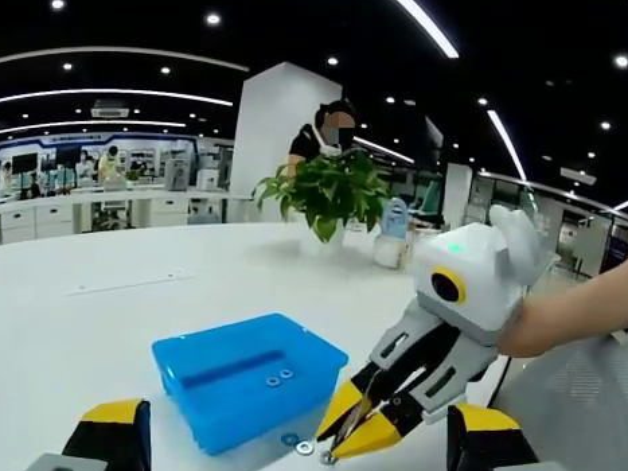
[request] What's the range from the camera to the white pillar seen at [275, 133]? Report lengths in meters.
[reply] 2.849 meters from the camera.
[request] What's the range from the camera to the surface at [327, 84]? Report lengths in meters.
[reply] 3.090 meters from the camera.
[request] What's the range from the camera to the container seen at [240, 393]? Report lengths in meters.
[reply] 0.253 meters from the camera.
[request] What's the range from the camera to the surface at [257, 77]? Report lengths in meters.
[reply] 3.126 meters from the camera.
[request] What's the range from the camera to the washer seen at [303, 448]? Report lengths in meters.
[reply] 0.197 meters from the camera.
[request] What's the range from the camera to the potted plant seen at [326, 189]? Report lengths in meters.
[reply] 0.722 meters from the camera.
